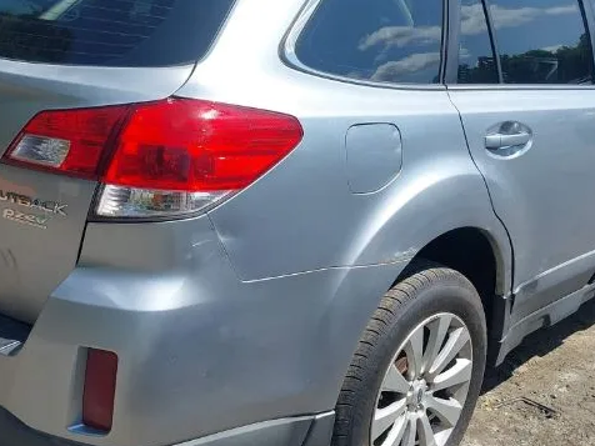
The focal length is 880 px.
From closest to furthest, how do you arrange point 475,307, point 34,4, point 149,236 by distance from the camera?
point 149,236
point 34,4
point 475,307

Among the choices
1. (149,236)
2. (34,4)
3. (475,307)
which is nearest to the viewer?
(149,236)

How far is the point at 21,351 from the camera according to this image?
6.72 ft

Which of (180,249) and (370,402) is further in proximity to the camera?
(370,402)

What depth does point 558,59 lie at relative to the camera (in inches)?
130

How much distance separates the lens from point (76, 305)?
198cm

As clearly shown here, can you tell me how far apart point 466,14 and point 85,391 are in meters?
1.72

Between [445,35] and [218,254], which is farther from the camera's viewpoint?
[445,35]

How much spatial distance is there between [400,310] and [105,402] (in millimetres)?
870

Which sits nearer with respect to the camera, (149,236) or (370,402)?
(149,236)

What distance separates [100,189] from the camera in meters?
1.97

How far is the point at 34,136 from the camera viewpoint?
205 cm

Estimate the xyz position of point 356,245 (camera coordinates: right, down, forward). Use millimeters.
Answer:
(153, 57, 2277)

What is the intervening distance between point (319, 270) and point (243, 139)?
0.39 metres

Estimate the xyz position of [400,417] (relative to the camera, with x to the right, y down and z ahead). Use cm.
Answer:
(30, 58, 265)

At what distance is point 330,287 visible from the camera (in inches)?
88.1

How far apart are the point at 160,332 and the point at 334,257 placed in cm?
51

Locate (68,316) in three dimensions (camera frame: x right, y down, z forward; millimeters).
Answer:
(-517, 211, 1983)

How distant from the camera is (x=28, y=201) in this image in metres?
2.06

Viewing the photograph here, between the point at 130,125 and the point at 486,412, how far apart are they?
2094 millimetres

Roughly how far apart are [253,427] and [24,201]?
0.78m

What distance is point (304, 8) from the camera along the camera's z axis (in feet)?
7.44

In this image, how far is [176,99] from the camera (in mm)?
1989
